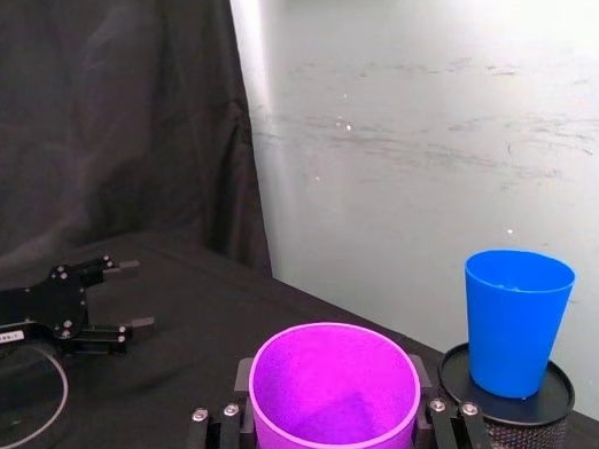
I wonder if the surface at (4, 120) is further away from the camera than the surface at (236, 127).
no

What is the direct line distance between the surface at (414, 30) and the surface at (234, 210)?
about 52 centimetres

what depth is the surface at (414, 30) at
about 72 centimetres

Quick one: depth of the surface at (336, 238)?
about 98 centimetres

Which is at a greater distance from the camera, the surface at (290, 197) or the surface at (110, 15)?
the surface at (290, 197)

